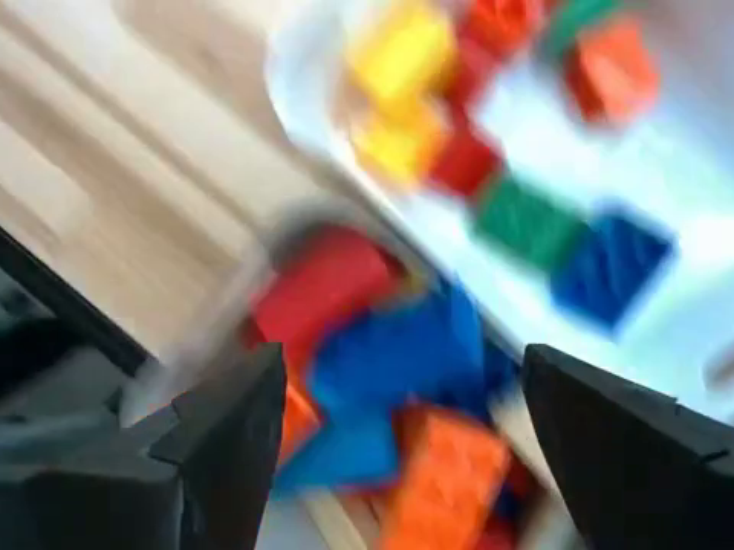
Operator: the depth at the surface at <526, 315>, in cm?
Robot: about 23.9 cm
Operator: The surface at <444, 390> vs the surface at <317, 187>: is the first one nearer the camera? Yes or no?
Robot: yes
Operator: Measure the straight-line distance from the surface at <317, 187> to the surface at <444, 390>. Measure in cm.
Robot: about 12.7 cm
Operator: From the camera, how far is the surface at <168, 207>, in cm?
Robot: about 27.3 cm
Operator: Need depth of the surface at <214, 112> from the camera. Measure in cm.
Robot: about 26.0 cm
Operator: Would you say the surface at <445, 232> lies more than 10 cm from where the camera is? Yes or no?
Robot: yes
